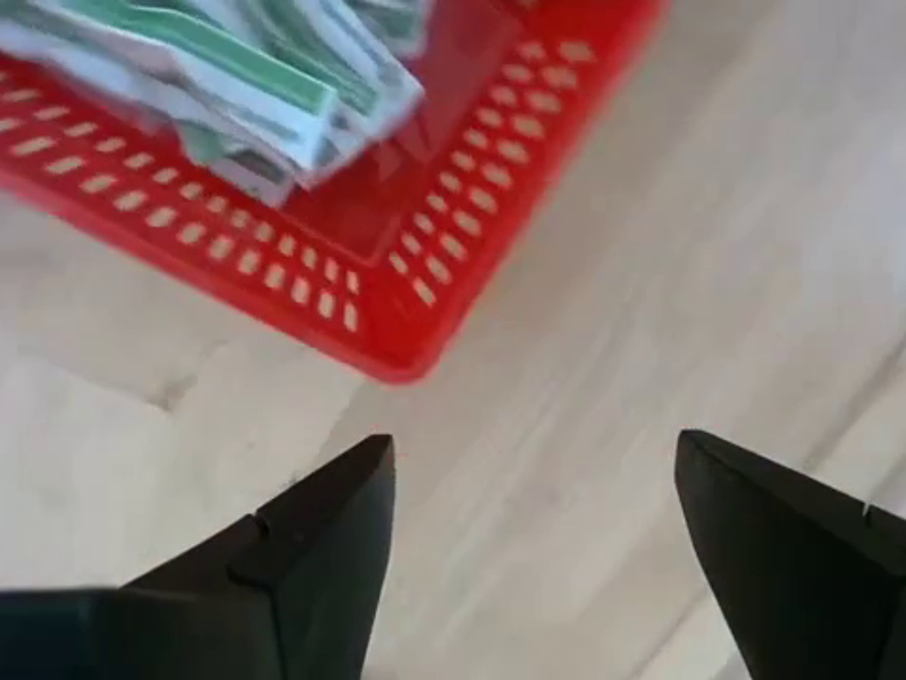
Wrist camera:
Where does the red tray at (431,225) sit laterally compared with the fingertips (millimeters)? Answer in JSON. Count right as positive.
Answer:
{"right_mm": -23}
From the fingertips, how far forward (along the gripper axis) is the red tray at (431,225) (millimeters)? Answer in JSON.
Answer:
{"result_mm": 77}
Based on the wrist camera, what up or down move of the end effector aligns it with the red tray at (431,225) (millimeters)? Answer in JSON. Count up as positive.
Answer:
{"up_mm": 28}
